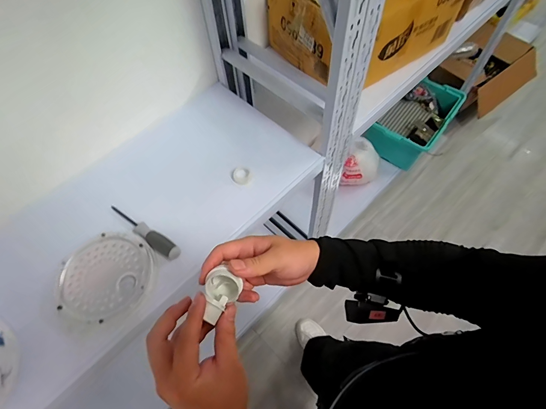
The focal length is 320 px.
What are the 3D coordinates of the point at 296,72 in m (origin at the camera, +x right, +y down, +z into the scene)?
(0.062, -0.344, 0.839)

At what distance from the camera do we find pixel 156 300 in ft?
2.317

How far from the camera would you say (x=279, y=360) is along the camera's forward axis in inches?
58.27

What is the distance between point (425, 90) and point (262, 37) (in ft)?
3.713

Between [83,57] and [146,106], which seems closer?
[83,57]

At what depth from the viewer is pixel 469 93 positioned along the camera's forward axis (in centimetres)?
198.3

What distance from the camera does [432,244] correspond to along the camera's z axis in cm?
45.0

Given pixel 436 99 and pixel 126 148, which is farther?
pixel 436 99

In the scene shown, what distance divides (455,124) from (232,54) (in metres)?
1.871

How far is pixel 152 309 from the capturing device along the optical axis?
2.295ft

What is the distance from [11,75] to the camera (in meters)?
0.697

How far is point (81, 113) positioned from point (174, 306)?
69.2cm

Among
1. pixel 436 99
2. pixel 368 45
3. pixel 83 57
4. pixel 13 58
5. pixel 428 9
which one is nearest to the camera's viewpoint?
pixel 368 45

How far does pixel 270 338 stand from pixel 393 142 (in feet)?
3.783

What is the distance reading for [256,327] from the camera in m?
1.511

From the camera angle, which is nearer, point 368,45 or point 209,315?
point 209,315

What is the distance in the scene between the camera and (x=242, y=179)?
2.530 ft

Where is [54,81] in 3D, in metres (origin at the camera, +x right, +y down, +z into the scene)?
(-0.507, -0.286, 0.747)

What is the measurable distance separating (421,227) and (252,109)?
52.46 inches

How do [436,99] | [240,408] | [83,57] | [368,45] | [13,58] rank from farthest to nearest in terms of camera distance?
[436,99], [83,57], [13,58], [368,45], [240,408]

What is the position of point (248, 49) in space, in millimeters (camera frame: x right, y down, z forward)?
(-68, -434, 899)

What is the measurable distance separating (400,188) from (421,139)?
0.941 ft

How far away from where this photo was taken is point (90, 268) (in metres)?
0.661
